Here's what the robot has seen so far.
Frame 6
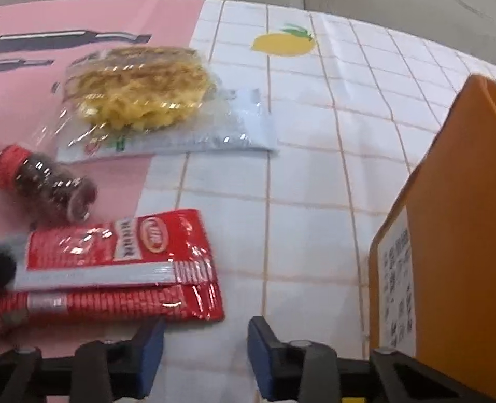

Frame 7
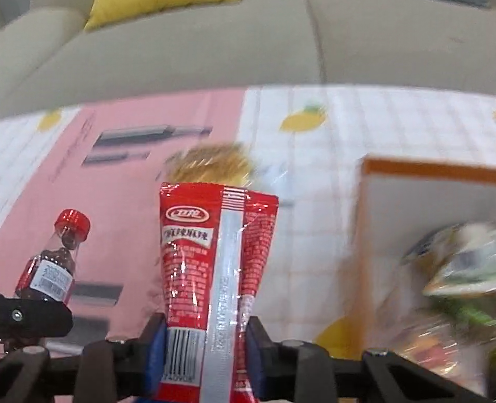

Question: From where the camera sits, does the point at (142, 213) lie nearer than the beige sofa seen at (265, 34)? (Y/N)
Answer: Y.

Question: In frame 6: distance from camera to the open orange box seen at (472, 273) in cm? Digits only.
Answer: 10.0

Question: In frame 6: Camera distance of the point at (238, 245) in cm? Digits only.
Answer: 19.7

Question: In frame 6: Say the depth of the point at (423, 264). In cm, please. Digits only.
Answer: 13.5

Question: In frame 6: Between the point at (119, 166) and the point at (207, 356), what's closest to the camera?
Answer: point at (207, 356)

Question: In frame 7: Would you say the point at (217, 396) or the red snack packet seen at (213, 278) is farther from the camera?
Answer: red snack packet seen at (213, 278)

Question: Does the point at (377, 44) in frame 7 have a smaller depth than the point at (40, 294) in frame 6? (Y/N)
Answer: N.

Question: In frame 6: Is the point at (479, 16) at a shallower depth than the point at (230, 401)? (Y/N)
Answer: N.

